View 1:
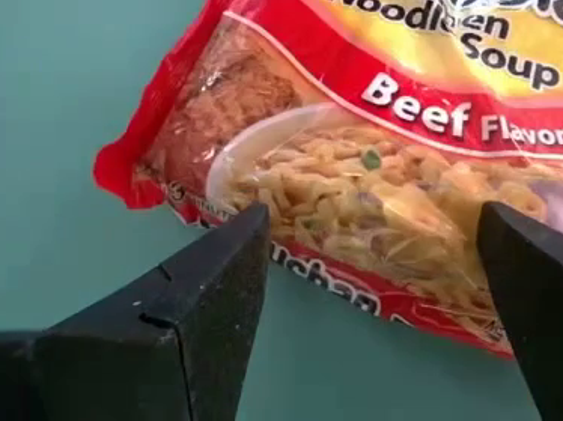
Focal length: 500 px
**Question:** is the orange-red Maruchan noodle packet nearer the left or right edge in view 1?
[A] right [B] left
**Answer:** [A]

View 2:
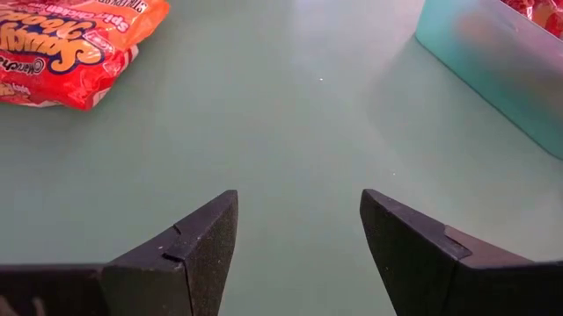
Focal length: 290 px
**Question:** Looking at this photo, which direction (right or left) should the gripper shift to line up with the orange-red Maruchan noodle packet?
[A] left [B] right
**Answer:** [A]

